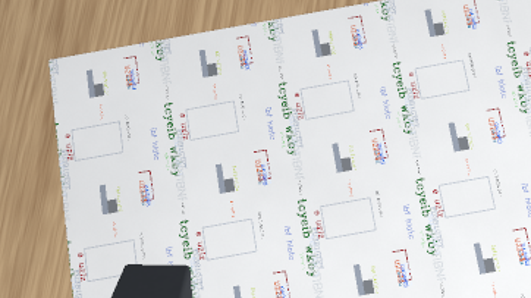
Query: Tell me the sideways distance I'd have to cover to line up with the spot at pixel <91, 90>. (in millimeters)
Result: left: 127
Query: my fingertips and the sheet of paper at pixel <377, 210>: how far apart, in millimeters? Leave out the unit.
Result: 252
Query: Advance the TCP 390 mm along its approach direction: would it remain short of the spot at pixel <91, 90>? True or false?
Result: false
